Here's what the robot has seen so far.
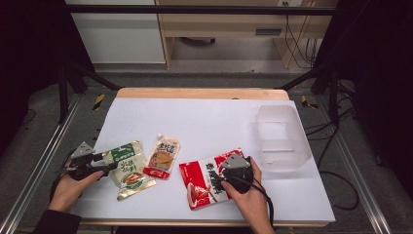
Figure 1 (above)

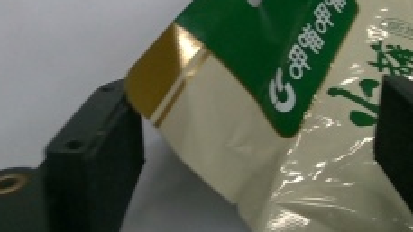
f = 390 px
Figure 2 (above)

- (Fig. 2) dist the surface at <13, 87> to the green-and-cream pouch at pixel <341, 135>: 11.0 cm.
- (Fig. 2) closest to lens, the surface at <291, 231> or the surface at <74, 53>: The surface at <291, 231>.
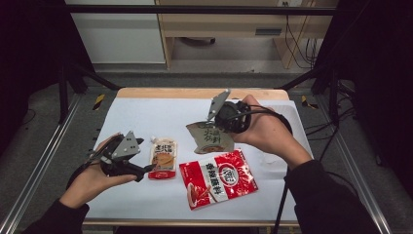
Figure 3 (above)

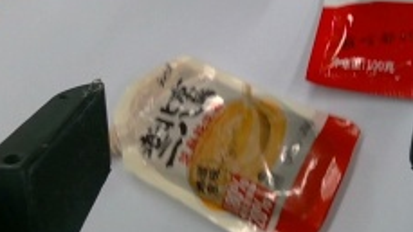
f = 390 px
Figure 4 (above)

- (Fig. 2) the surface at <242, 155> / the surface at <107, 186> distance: 4.4 cm.
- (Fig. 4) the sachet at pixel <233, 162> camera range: 23.5 cm.
